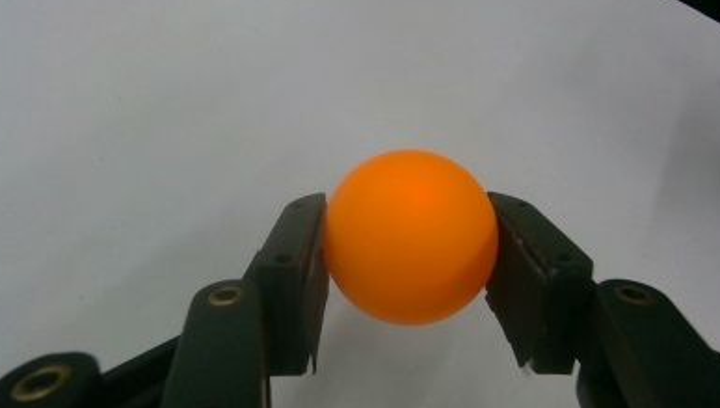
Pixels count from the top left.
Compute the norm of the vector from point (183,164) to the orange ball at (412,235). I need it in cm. 12.5
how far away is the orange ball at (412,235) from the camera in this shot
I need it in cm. 7.0
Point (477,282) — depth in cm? 8.0
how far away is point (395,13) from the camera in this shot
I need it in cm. 24.2
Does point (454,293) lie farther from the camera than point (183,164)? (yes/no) No.
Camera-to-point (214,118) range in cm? 17.8
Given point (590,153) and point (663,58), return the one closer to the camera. point (590,153)
